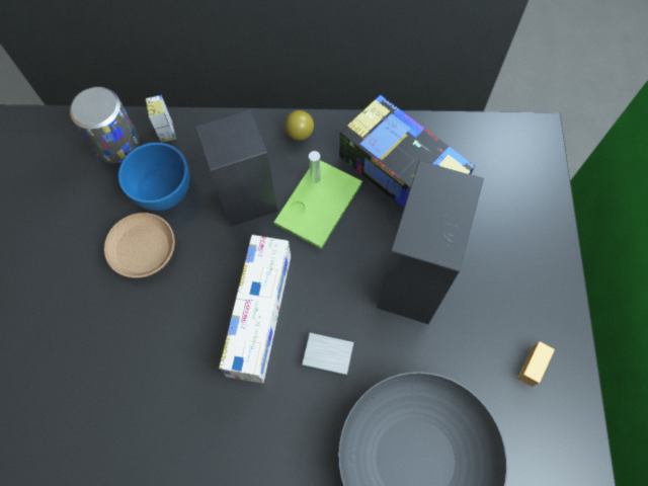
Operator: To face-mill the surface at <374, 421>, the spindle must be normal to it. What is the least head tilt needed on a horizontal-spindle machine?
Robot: About 54°.
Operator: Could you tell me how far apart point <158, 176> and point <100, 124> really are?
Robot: About 0.125 m.
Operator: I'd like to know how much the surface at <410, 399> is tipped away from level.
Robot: About 38°.
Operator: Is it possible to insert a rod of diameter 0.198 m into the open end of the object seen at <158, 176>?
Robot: No.
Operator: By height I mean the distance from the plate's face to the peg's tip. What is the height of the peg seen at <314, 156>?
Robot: About 0.070 m.
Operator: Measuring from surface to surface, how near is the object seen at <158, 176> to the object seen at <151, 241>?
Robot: About 0.006 m.
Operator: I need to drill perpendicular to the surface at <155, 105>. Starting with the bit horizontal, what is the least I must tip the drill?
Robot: About 90°.
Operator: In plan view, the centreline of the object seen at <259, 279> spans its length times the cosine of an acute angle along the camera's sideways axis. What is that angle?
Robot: About 80°.
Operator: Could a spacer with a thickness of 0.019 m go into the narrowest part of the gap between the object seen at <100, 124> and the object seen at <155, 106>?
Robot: Yes.
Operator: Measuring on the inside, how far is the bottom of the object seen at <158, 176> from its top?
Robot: About 0.050 m.
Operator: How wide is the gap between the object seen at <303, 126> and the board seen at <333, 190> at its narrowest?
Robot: About 0.037 m.
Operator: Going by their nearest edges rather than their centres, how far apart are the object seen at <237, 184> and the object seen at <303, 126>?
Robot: About 0.071 m.
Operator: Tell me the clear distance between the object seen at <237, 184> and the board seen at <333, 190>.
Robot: About 0.007 m.
